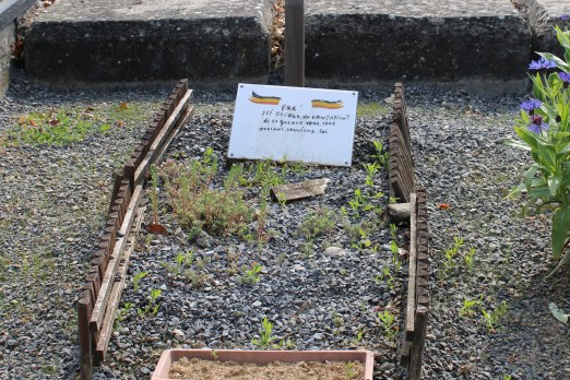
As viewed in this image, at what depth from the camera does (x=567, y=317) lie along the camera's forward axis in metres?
3.49

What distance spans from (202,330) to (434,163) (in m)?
1.62

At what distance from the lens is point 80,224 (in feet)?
13.9

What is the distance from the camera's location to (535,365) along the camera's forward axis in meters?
3.30

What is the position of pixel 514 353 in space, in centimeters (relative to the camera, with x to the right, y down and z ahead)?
(68, 48, 337)

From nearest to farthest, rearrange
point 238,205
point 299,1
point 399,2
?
point 238,205 < point 299,1 < point 399,2

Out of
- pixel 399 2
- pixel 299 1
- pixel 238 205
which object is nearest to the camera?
pixel 238 205

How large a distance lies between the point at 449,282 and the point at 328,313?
51 cm

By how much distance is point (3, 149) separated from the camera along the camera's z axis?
492 cm

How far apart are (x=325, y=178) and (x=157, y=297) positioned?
1.07 meters

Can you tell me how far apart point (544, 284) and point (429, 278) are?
14.8 inches

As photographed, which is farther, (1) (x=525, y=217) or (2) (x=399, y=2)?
(2) (x=399, y=2)

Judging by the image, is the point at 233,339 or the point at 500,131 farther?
the point at 500,131

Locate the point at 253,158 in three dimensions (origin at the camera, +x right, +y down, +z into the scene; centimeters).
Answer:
(-12, -12, 450)

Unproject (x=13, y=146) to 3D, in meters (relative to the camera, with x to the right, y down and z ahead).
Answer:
(-1.15, -0.19, 4.95)

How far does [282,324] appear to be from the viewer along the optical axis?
11.2 ft

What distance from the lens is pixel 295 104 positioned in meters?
4.59

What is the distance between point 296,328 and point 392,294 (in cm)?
34

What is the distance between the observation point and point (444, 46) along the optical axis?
18.3ft

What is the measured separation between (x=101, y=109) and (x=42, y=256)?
1.47 metres

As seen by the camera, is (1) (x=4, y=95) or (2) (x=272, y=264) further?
(1) (x=4, y=95)

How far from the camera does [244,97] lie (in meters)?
4.59

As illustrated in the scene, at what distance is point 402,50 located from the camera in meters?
5.61
